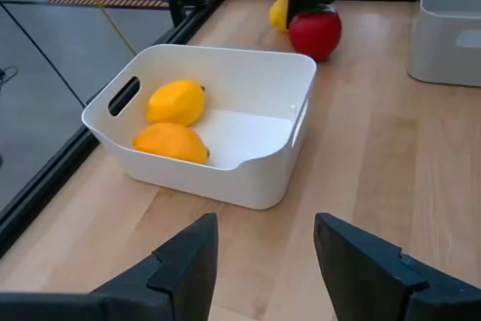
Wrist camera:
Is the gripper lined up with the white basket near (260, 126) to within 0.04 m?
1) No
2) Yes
2) Yes

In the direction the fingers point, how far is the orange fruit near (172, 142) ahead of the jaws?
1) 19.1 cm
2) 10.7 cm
1) 19.1 cm

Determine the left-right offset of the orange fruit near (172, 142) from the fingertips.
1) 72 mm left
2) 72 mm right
1) 72 mm left

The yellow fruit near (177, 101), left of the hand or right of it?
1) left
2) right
1) left

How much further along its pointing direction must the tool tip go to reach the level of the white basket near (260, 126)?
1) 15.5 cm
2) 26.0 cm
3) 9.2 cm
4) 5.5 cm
2) 26.0 cm

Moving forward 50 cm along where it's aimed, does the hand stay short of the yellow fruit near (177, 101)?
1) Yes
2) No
2) No

